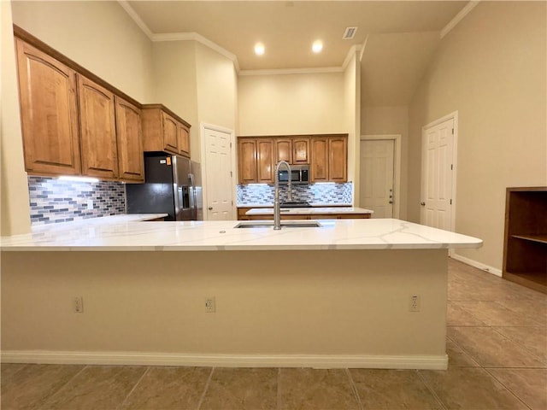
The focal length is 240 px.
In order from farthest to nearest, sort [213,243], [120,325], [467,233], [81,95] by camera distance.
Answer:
[467,233] > [81,95] > [120,325] > [213,243]

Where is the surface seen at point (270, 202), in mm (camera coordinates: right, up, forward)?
(-66, 66, 5371)

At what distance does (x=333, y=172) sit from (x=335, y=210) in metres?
1.39

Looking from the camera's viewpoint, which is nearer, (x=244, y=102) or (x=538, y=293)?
(x=538, y=293)

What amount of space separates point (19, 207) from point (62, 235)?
320 millimetres

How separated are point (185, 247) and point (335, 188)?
14.6ft

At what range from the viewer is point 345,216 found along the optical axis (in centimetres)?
376

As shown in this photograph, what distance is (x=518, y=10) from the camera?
2.72 meters

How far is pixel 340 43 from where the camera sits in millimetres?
4188

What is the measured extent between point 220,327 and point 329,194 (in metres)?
4.19

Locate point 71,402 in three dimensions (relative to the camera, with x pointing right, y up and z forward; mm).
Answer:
(-1090, -1067, 1318)

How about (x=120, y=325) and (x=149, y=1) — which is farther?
(x=149, y=1)

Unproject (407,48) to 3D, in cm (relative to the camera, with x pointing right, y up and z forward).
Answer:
(226, 265, 414)

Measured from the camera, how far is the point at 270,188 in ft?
17.4

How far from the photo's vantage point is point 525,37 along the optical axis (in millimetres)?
2676

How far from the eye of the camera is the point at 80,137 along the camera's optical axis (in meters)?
2.18

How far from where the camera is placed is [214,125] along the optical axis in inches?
171

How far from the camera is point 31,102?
174 centimetres

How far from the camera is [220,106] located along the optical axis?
4457 millimetres

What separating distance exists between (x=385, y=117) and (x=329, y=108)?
1184mm

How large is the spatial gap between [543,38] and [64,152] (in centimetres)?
468

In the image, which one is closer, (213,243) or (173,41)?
(213,243)

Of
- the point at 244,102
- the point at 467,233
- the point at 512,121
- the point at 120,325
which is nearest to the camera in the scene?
the point at 120,325
